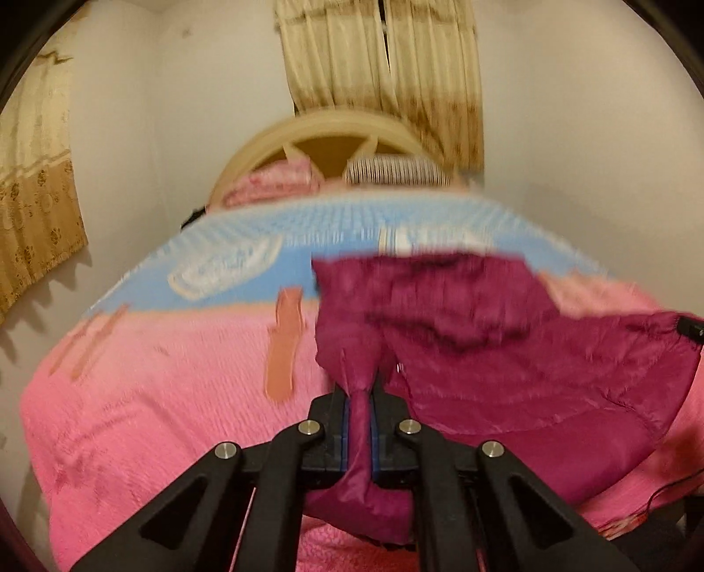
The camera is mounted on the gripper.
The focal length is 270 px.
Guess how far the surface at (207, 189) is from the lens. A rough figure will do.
~1.76 m
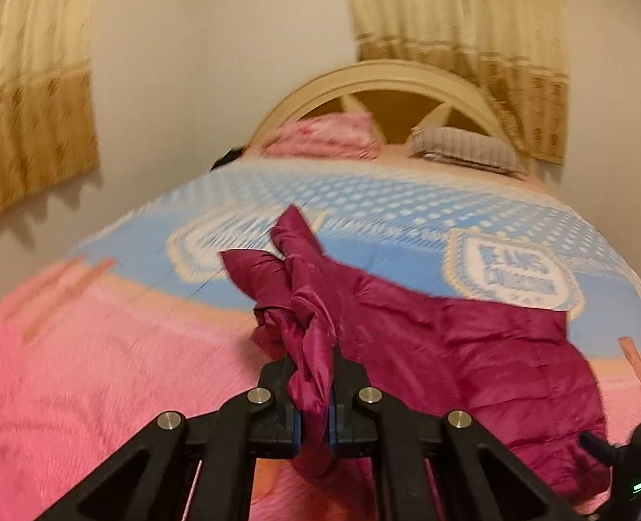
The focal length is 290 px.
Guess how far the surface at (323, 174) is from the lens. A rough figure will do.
~1.02 m
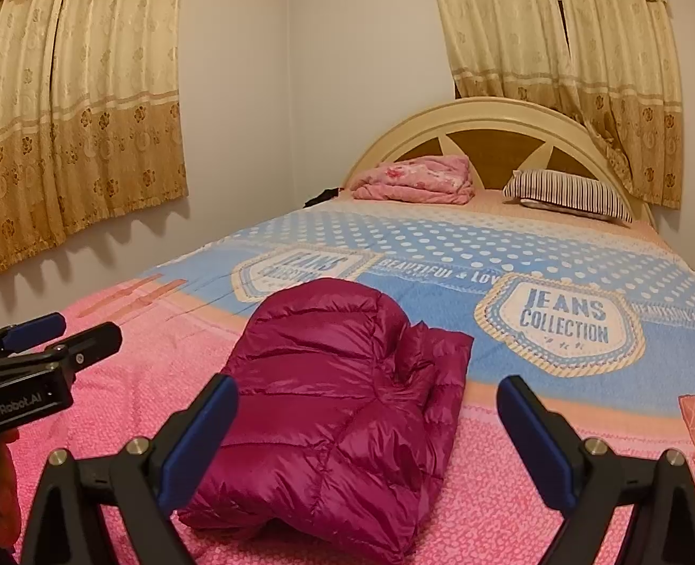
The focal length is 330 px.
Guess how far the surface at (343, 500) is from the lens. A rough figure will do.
~0.16 m
